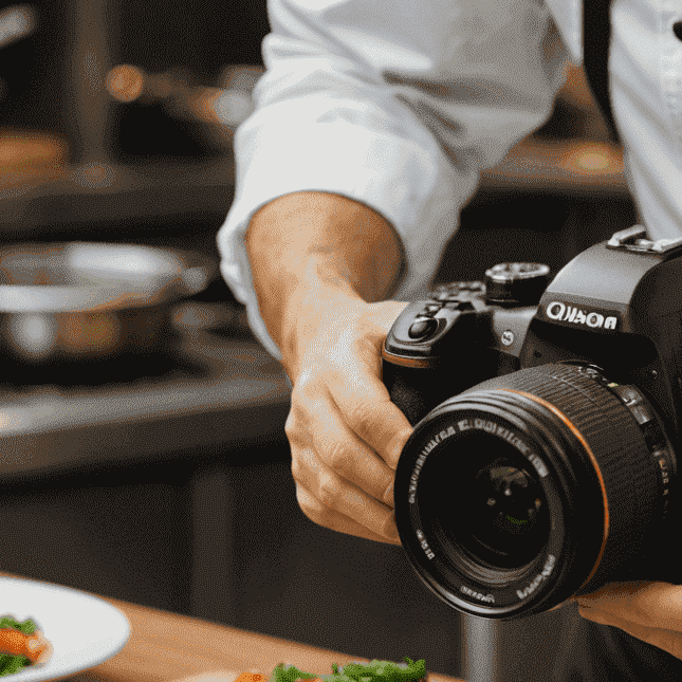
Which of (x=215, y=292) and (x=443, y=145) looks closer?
(x=443, y=145)

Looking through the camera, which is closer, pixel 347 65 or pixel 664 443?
pixel 664 443

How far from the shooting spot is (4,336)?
9.36 ft

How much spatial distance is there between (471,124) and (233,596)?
1.39 meters

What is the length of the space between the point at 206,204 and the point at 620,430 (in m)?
2.56

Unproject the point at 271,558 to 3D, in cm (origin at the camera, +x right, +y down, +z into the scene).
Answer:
(-10, 33, 306)

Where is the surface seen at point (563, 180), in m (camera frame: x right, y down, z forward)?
(0.39, -0.28, 3.55)

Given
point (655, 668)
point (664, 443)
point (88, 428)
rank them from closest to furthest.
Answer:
point (664, 443) → point (655, 668) → point (88, 428)

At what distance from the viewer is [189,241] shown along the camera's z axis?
3.68 metres

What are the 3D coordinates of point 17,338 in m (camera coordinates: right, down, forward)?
(-0.45, 0.00, 2.85)

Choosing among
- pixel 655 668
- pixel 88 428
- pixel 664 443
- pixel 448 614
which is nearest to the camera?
pixel 664 443

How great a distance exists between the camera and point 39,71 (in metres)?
3.87

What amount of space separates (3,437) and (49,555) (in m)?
0.21

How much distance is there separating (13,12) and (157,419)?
134 centimetres

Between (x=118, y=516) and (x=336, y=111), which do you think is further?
(x=118, y=516)

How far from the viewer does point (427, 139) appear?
5.73 ft

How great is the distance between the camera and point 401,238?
5.58 feet

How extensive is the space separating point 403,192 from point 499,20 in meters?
0.18

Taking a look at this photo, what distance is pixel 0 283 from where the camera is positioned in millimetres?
3184

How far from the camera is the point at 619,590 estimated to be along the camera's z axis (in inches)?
45.5

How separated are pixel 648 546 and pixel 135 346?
1819 millimetres

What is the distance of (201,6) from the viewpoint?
13.5ft

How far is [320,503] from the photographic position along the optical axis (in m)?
1.36
